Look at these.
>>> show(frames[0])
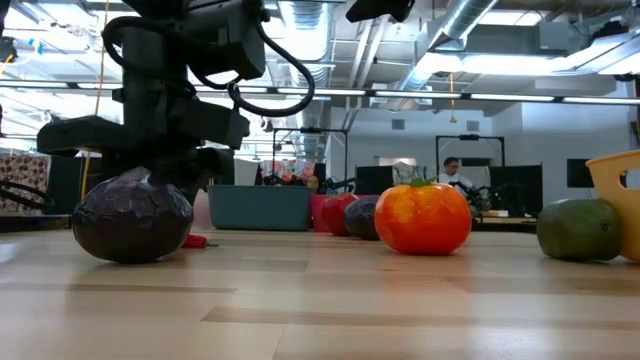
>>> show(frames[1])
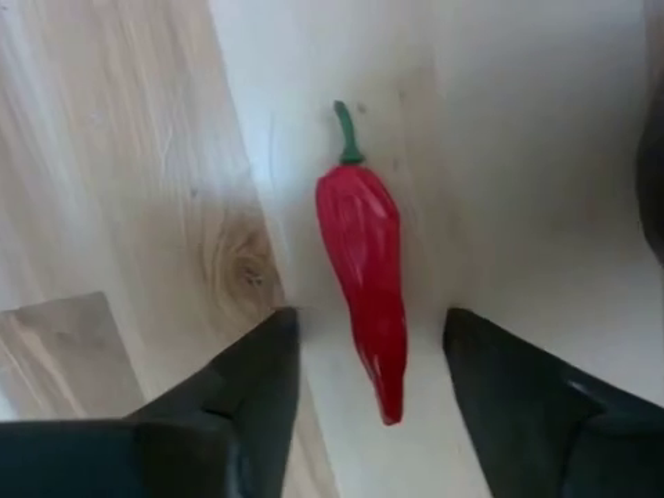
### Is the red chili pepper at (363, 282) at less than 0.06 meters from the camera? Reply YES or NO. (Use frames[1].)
NO.

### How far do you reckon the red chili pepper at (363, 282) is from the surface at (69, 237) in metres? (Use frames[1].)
0.068

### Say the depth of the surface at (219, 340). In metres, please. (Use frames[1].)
0.108

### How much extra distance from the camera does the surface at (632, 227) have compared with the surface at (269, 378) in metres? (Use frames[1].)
0.023

